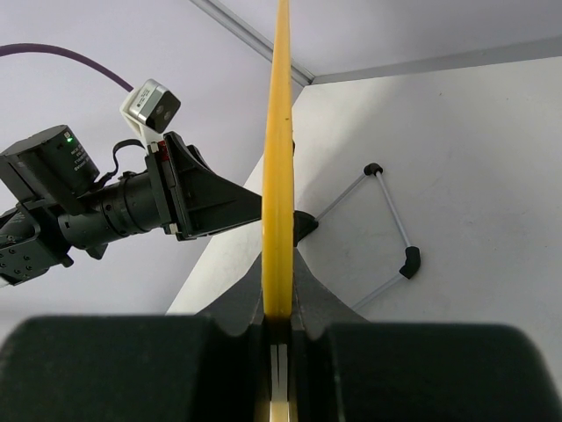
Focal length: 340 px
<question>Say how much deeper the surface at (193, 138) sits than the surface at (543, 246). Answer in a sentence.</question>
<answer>I'd say 58.3 cm.</answer>
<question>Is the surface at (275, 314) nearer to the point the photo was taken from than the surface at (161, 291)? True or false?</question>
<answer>true</answer>
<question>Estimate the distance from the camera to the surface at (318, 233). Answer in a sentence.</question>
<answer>The surface at (318, 233) sits about 41.7 cm away.</answer>
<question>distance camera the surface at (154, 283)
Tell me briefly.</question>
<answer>86.9 cm or so.</answer>
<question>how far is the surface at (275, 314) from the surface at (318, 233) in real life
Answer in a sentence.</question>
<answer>My estimate is 33.8 cm.</answer>
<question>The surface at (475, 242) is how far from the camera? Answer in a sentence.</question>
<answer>The camera is 23.5 cm from the surface at (475, 242).</answer>
